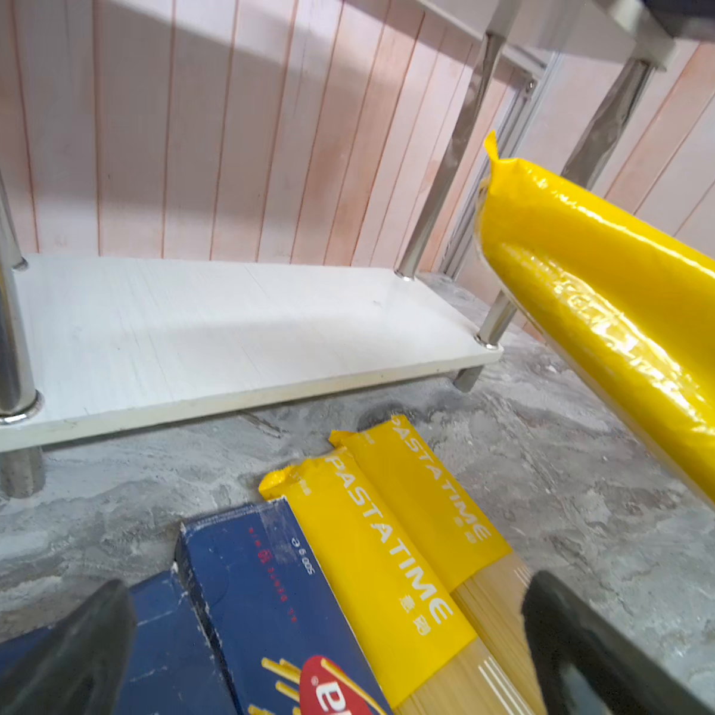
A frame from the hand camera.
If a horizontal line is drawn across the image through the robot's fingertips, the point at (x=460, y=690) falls below it.
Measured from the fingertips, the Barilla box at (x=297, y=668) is 0.124m away.
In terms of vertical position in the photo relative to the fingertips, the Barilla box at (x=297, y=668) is further down.
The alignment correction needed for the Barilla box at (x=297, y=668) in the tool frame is 0.015m to the left and 0.114m down.
